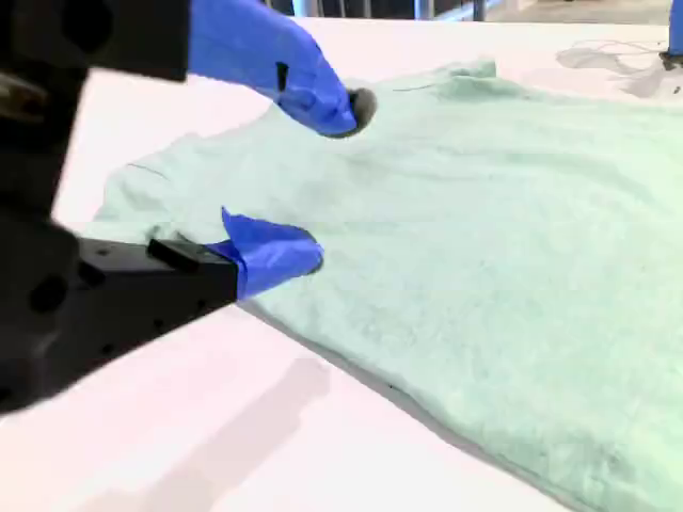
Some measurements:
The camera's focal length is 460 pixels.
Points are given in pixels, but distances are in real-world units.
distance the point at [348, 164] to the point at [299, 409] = 174 millimetres
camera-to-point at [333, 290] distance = 174 millimetres
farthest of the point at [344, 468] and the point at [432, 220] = the point at [432, 220]
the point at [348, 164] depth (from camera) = 271 millimetres
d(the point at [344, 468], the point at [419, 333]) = 50 millimetres
